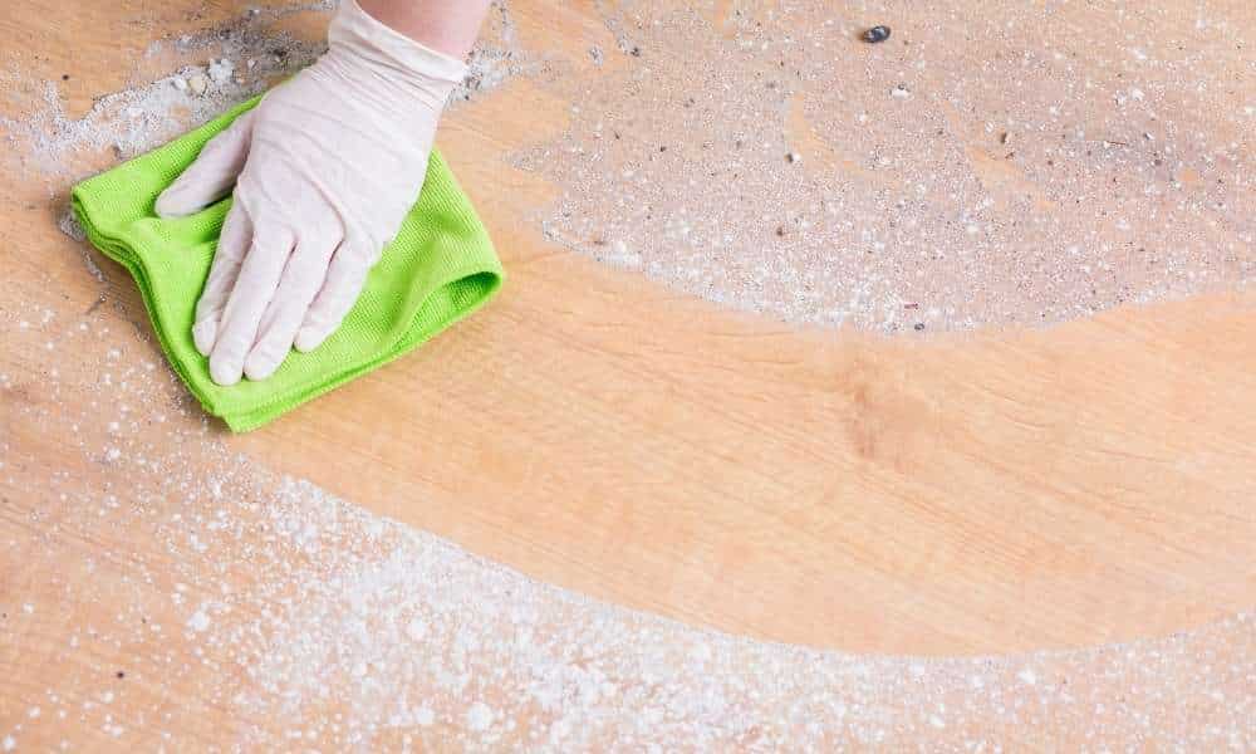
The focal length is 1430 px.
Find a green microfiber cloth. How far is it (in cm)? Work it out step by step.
Location: (366, 336)
Opposite edges: (94, 245), (482, 302)
Apparent size = √((482 − 94)² + (302 − 245)²) = 392 px
True size ≈ 19.5 cm
Distance = focal length × true size ÷ apparent size = 1430 × 19.5 ÷ 392 = 71.1 cm
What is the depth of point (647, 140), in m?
0.771
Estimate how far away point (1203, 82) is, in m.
0.823
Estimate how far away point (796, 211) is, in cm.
76.8
